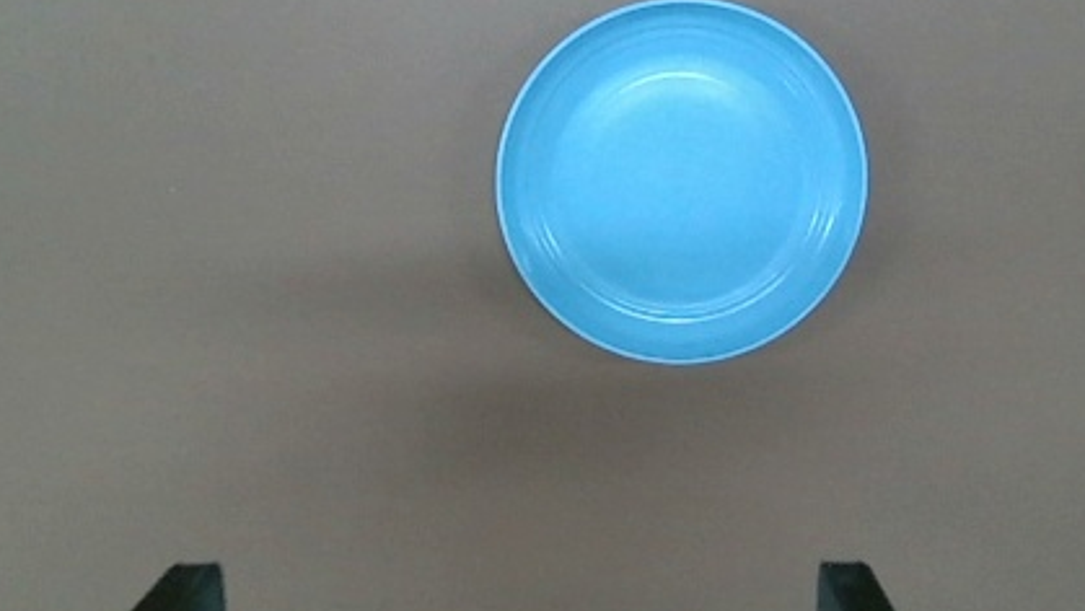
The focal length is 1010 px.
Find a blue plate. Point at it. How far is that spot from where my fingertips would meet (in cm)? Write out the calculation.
Where the fingertips would meet: pixel (525, 584), depth: about 16.4 cm
Blue plate: pixel (679, 148), depth: about 55.0 cm
Forward = object depth - fingertip depth = 55.0 - 16.4 = 38.6 cm
Right of the fingertips: about 6.0 cm
Down from the fingertips: about -9.3 cm
Distance = sqrt(forward^2 + right^2 + down^2) = sqrt(38.6^2 + 6.0^2 + (-9.3)^2) = 40.2 cm
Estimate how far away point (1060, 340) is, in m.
0.572
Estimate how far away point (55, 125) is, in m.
0.553
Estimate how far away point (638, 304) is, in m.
0.559
